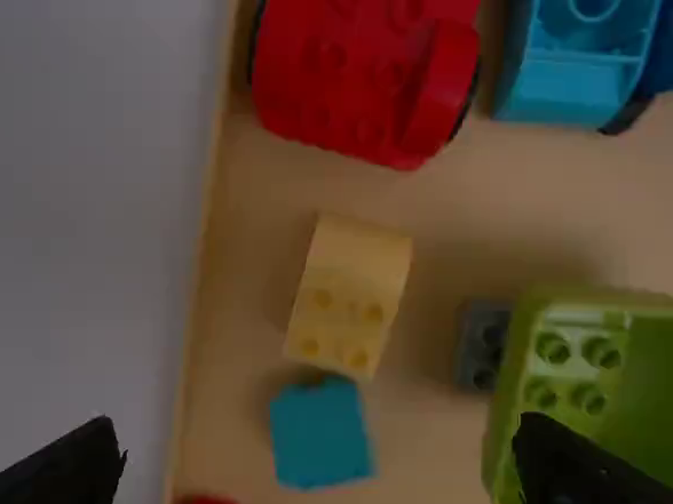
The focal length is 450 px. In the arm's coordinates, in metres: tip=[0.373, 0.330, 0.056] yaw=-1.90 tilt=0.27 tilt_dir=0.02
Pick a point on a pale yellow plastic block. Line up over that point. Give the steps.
Pale yellow plastic block: at (358, 262)
Where the gripper would land: (333, 349)
Offset right in the image: about 0.008 m
Offset up in the image: about 0.028 m
Image right, in the arm's axes = (cos(yaw), sin(yaw)) = (cos(-1.90), sin(-1.90)) = (-0.323, -0.946)
Image up, in the arm's axes = (-sin(yaw), cos(yaw)) = (0.946, -0.323)
Move = offset right * image right + offset up * image up = 0.008 * (-0.323, -0.946) + 0.028 * (0.946, -0.323) = (0.024, -0.017) m
New position = tip + move = (0.373, 0.330) + (0.024, -0.017) = (0.397, 0.313) m
Length of the move = sqrt(0.024^2 + (-0.017)^2) = 0.029 m
Lined up before moving (within 0.02 m)? 0.029 >= 0.02, so no
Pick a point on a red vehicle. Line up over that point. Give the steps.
Red vehicle: at (369, 80)
Where the gripper would land: (333, 349)
Offset right in the image: about 0.010 m
Offset up in the image: about 0.081 m
Image right, in the arm's axes = (cos(yaw), sin(yaw)) = (cos(-1.90), sin(-1.90)) = (-0.323, -0.946)
Image up, in the arm's axes = (-sin(yaw), cos(yaw)) = (0.946, -0.323)
Move = offset right * image right + offset up * image up = 0.010 * (-0.323, -0.946) + 0.081 * (0.946, -0.323) = (0.073, -0.036) m
New position = tip + move = (0.373, 0.330) + (0.073, -0.036) = (0.446, 0.294) m
Length of the move = sqrt(0.073^2 + (-0.036)^2) = 0.081 m
Lined up before moving (within 0.02 m)? 0.081 >= 0.02, so no
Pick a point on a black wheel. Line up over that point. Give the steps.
Black wheel: at (458, 122)
Where the gripper would land: (333, 349)
Offset right in the image: about 0.035 m
Offset up in the image: about 0.070 m
Image right, in the arm's axes = (cos(yaw), sin(yaw)) = (cos(-1.90), sin(-1.90)) = (-0.323, -0.946)
Image up, in the arm's axes = (-sin(yaw), cos(yaw)) = (0.946, -0.323)
Move = offset right * image right + offset up * image up = 0.035 * (-0.323, -0.946) + 0.070 * (0.946, -0.323) = (0.055, -0.056) m
New position = tip + move = (0.373, 0.330) + (0.055, -0.056) = (0.428, 0.274) m
Length of the move = sqrt(0.055^2 + (-0.056)^2) = 0.078 m
Lined up before moving (within 0.02 m)? 0.078 >= 0.02, so no
